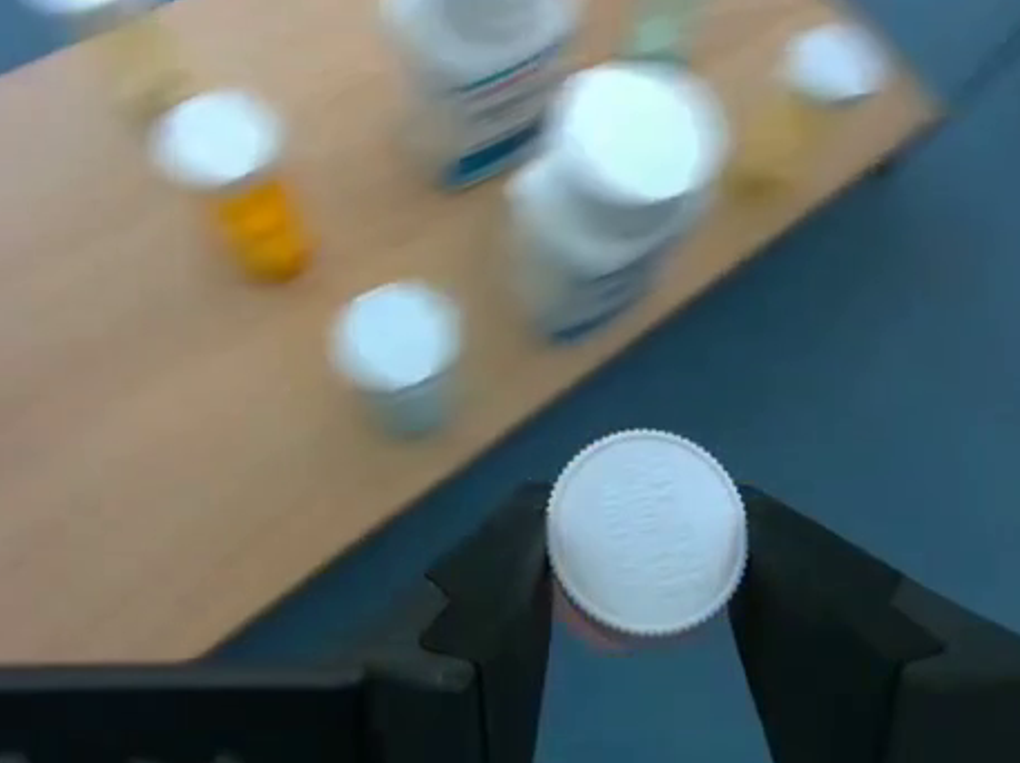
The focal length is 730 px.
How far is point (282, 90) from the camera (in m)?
0.248
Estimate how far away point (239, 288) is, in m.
0.227
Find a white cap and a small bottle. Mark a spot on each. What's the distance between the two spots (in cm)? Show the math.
White cap: pixel (643, 505), depth: about 9.1 cm
Small bottle: pixel (217, 137), depth: about 17.6 cm
Difference in the image plane: about 12.2 cm
Depth difference = 17.6 - 9.1 = 8.5 cm
Distance = sqrt(difference in the image plane^2 + depth difference^2) = sqrt(12.2^2 + 8.5^2) = 14.9 cm
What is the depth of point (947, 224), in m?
0.333
